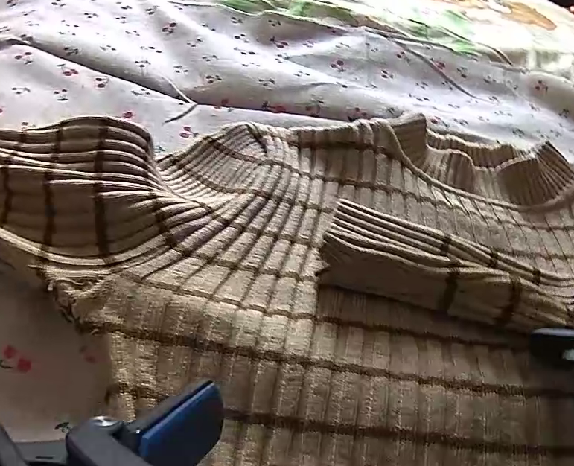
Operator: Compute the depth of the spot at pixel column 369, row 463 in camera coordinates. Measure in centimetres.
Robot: 19.3 cm.
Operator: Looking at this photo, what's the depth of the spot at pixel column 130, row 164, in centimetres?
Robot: 26.0 cm.
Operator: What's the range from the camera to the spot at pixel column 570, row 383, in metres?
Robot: 0.220 m.
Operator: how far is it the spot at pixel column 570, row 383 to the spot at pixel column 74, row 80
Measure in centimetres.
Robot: 35.7 cm.
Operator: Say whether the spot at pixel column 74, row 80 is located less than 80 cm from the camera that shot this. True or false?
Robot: True.
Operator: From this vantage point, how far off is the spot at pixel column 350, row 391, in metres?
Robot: 0.209 m.
